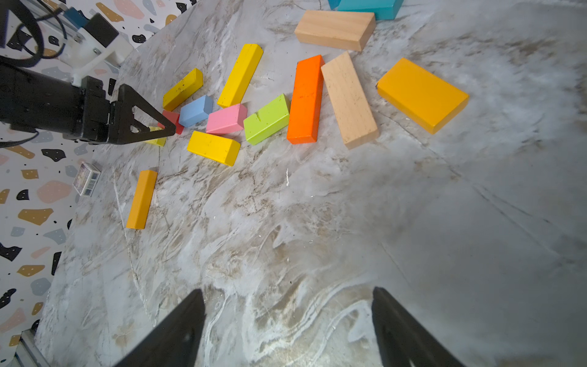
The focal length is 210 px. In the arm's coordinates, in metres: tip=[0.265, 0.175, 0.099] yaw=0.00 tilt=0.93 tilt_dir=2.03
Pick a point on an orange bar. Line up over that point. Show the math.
Orange bar: at (306, 100)
Where the gripper would land: (345, 283)
Error right in the picture ~ -0.020 m
Error up in the picture ~ 0.161 m
Picture right, in the arm's axes = (cos(yaw), sin(yaw)) = (cos(0.00), sin(0.00)) = (1.000, 0.000)
Picture up, in the arm's axes = (-sin(yaw), cos(yaw)) = (0.000, 1.000)
Move = error right * picture right + error up * picture up = -0.020 * (1.000, 0.000) + 0.161 * (0.000, 1.000) = (-0.020, 0.161) m
Target = tip + move = (0.265, 0.175) + (-0.020, 0.161) = (0.245, 0.336) m
Length of the move = sqrt((-0.020)**2 + 0.161**2) = 0.162 m
Lined up before moving (within 0.02 m)? 0.162 >= 0.02, so no
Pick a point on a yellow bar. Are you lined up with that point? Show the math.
Yellow bar: at (251, 52)
Where the gripper would land: (345, 283)
Error right in the picture ~ -0.098 m
Error up in the picture ~ 0.264 m
Picture right, in the arm's axes = (cos(yaw), sin(yaw)) = (cos(0.00), sin(0.00)) = (1.000, 0.000)
Picture up, in the arm's axes = (-sin(yaw), cos(yaw)) = (0.000, 1.000)
Move = error right * picture right + error up * picture up = -0.098 * (1.000, 0.000) + 0.264 * (0.000, 1.000) = (-0.098, 0.264) m
Target = tip + move = (0.265, 0.175) + (-0.098, 0.264) = (0.167, 0.439) m
Length of the move = sqrt((-0.098)**2 + 0.264**2) = 0.282 m
Lined up (within 0.02 m)? 0.282 >= 0.02, so no
